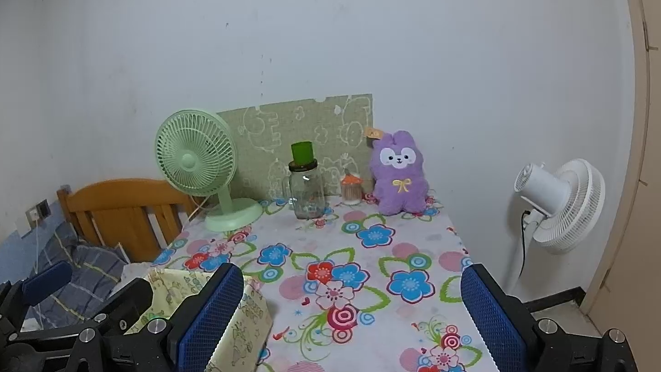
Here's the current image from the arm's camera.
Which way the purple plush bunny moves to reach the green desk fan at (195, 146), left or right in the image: left.
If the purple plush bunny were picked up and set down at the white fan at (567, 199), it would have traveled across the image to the right.
